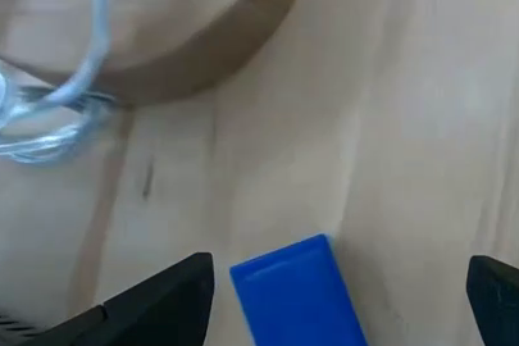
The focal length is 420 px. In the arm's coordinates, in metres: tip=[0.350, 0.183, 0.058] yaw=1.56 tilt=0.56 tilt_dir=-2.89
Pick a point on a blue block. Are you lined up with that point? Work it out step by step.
Blue block: at (308, 333)
Where the gripper would land: (348, 281)
Gap right in the picture ≈ -0.013 m
Gap up in the picture ≈ -0.016 m
Picture right, in the arm's axes = (cos(yaw), sin(yaw)) = (cos(1.56), sin(1.56)) = (0.011, 1.000)
Picture up, in the arm's axes = (-sin(yaw), cos(yaw)) = (-1.000, 0.011)
Move = gap right × picture right + gap up × picture up = -0.013 × (0.011, 1.000) + (-0.016) × (-1.000, 0.011) = (0.016, -0.013) m
New position = tip + move = (0.350, 0.183) + (0.016, -0.013) = (0.366, 0.170) m
Length of the move = √(0.016² + (-0.013)²) = 0.021 m
Lined up (within 0.02 m)? 0.021 ≥ 0.02, so no
